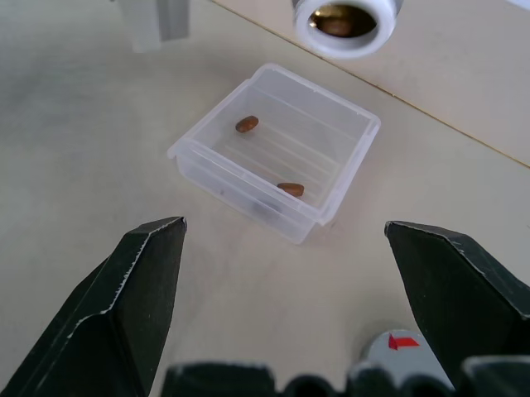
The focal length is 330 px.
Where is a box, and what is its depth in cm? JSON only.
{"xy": [241, 186], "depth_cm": 19.0}
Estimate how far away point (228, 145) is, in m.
0.24
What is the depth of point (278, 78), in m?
0.24
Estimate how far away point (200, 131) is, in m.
0.21
